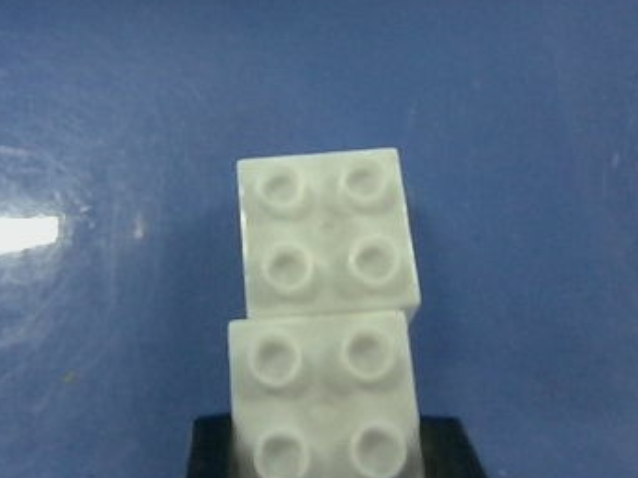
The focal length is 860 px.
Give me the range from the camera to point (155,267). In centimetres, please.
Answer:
18.0
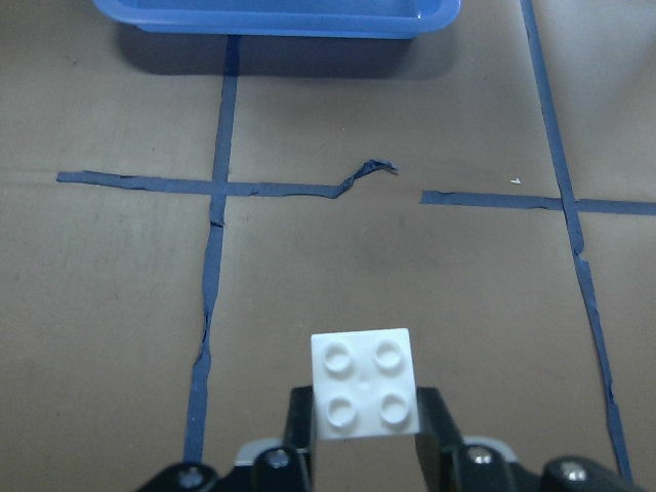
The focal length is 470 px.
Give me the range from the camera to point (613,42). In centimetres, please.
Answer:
39.5
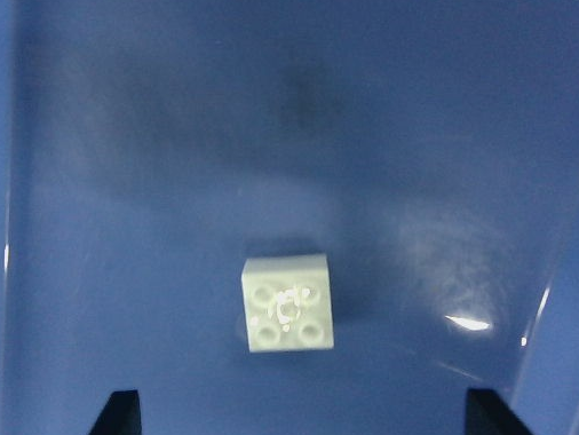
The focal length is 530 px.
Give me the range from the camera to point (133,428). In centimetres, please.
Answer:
13.8
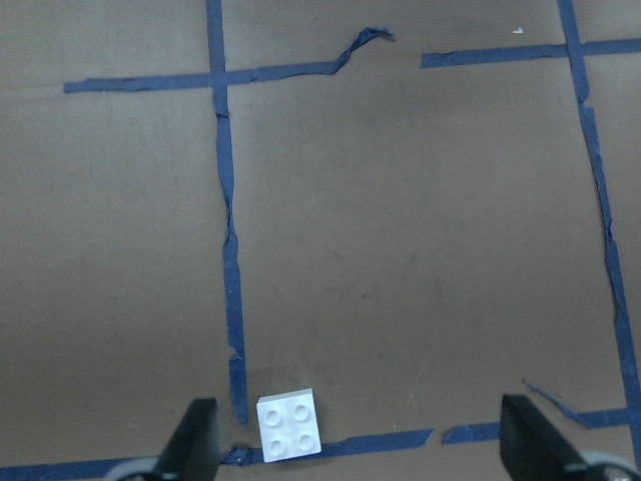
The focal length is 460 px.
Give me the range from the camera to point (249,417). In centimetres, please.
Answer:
27.5
